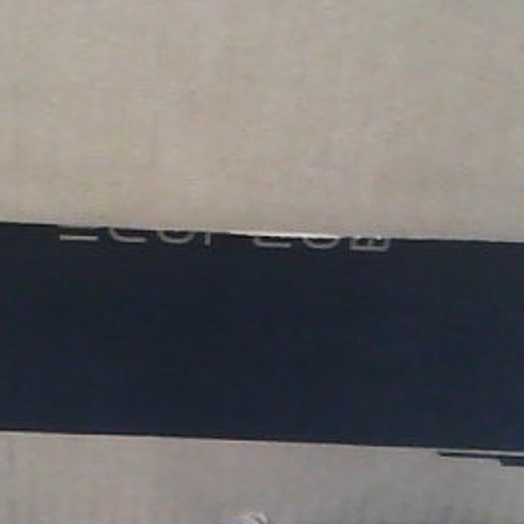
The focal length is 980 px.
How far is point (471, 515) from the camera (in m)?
0.29
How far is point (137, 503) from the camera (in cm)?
29.4
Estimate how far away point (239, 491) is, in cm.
29.0
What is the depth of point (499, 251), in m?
0.25
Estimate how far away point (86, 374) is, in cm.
26.9
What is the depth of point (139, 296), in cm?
25.6
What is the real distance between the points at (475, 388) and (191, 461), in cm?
8.2
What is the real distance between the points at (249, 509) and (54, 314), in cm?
8.9
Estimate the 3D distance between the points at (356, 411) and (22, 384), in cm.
9.4
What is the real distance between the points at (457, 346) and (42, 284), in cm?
11.3
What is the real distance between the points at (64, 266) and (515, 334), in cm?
12.1
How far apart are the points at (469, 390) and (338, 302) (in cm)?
4.9
